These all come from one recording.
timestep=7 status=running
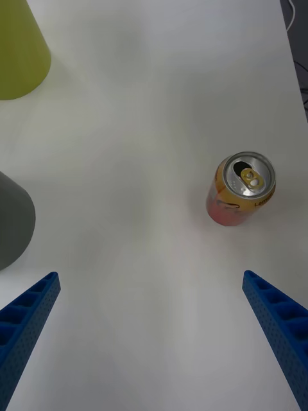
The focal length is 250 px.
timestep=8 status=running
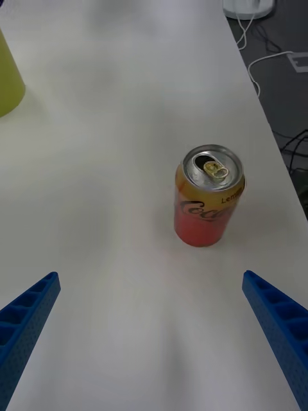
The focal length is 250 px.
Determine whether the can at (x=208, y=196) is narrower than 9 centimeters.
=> yes
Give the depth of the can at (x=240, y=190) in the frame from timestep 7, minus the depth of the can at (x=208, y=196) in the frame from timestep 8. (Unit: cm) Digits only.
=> 4.3
